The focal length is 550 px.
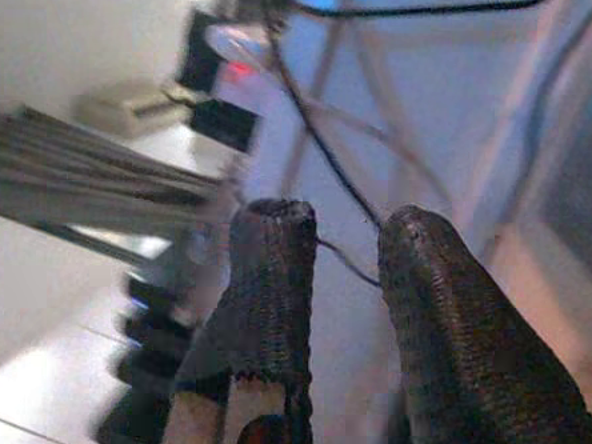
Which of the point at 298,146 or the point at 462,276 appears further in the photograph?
the point at 298,146

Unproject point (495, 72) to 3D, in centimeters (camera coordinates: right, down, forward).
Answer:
(16.8, -12.6, 44.2)

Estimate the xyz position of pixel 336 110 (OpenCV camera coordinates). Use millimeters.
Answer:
(35, -96, 456)

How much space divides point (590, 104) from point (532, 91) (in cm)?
6.9

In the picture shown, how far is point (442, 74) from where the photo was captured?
0.444m

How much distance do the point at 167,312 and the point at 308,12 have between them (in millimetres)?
410

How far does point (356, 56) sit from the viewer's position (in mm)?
440

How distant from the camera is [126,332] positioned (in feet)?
2.240

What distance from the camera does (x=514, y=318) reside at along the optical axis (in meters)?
0.071

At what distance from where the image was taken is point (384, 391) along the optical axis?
547mm

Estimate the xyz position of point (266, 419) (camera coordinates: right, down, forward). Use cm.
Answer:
(-0.3, 2.2, 6.0)

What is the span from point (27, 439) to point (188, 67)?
0.680 metres

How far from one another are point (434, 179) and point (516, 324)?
42.2cm

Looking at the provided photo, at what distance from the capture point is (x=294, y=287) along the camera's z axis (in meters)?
0.076

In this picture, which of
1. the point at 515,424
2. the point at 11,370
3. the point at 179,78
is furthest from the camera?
the point at 11,370

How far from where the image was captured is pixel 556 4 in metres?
0.409

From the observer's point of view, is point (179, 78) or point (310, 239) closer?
point (310, 239)

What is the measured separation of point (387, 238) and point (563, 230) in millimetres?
312

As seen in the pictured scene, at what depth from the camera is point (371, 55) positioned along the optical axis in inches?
17.27

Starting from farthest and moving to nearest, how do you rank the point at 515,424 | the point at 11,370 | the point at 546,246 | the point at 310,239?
1. the point at 11,370
2. the point at 546,246
3. the point at 310,239
4. the point at 515,424

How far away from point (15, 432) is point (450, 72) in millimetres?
855

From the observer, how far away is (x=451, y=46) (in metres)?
0.434

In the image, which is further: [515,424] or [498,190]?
[498,190]
